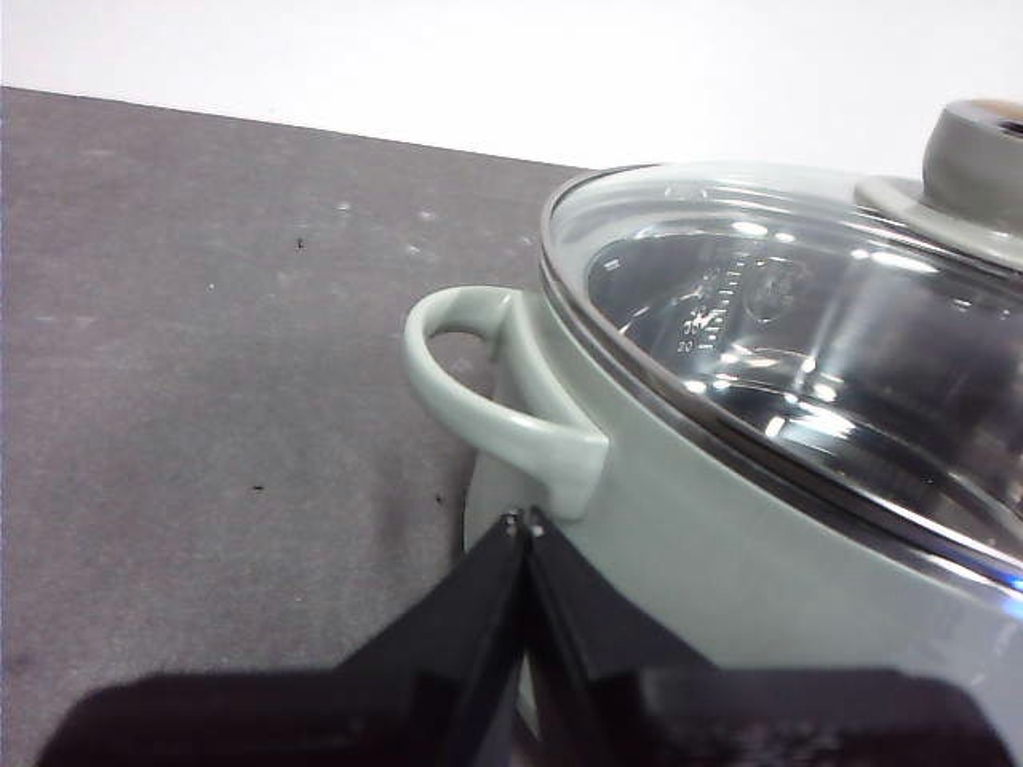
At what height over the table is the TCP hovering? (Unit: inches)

4.9

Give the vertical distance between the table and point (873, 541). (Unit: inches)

5.4

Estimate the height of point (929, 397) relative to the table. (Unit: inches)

3.2

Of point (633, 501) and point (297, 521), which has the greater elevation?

point (633, 501)

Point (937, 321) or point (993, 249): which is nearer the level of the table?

point (937, 321)

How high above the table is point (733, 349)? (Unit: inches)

3.2

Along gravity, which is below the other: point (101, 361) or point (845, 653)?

point (101, 361)

